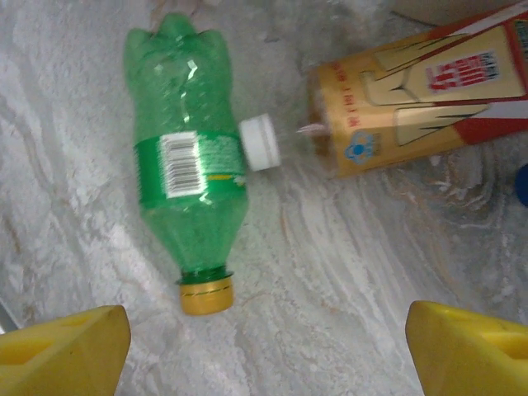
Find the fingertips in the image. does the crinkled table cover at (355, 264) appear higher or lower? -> Higher.
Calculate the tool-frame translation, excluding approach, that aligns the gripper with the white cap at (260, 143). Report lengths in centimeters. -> 0.3 centimeters left, then 2.5 centimeters up.
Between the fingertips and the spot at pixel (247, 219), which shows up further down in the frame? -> The fingertips.
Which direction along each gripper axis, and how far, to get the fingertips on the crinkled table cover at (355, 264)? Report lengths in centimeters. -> 5.8 centimeters right, then 5.7 centimeters down, then 10.3 centimeters forward.
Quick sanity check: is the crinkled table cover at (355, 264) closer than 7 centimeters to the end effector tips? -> No.
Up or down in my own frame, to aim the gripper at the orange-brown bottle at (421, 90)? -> Up.
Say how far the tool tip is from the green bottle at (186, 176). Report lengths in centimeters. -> Roughly 8.8 centimeters.
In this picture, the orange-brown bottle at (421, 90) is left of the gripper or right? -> Right.
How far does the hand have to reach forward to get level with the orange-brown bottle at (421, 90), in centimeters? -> Roughly 9.1 centimeters.
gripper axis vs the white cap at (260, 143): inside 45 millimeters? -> Yes.
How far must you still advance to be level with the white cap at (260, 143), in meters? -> Roughly 0.099 meters.
